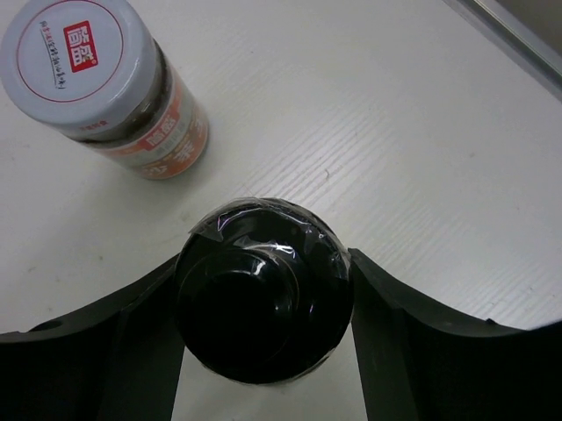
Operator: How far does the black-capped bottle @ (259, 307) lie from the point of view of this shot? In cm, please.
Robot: 8.8 centimeters.
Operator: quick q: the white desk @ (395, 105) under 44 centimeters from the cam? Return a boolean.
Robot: True
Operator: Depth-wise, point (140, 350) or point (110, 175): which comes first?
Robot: Point (140, 350).
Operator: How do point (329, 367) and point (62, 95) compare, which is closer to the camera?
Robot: Point (62, 95).
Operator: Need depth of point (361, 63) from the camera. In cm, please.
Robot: 23.1 centimeters.
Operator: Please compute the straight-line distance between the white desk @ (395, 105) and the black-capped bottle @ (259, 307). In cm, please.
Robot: 18.5 centimeters.
